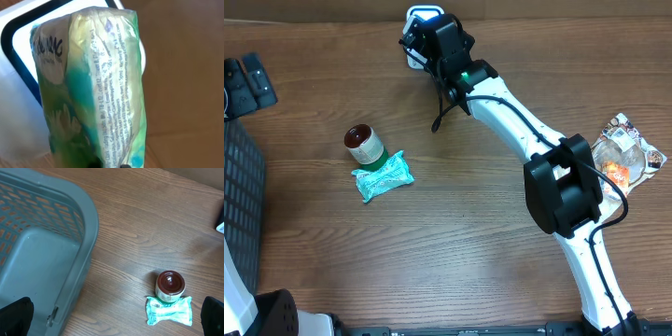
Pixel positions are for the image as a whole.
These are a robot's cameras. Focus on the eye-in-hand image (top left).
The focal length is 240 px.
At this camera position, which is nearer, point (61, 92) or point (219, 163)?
point (61, 92)

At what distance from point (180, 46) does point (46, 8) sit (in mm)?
123

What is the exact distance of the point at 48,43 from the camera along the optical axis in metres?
0.091

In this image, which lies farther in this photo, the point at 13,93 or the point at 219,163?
the point at 219,163

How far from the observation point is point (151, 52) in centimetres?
23.7

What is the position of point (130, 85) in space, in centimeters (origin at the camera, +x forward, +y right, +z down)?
(8.7, 0.7, 0.0)

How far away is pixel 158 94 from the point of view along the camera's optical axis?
260 millimetres

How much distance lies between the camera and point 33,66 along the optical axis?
14.5cm

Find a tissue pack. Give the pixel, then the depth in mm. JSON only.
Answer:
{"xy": [93, 97], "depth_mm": 81}

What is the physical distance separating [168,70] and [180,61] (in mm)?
17

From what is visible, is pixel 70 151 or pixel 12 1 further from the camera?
pixel 12 1

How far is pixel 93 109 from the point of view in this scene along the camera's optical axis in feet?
0.268

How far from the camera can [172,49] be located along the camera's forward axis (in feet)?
0.732

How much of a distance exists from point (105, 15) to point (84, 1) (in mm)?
89

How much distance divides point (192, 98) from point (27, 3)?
17.4cm

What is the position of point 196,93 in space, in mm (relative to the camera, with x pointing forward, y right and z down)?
(234, 83, 9)

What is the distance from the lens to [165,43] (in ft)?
0.734

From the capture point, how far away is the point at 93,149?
85 millimetres
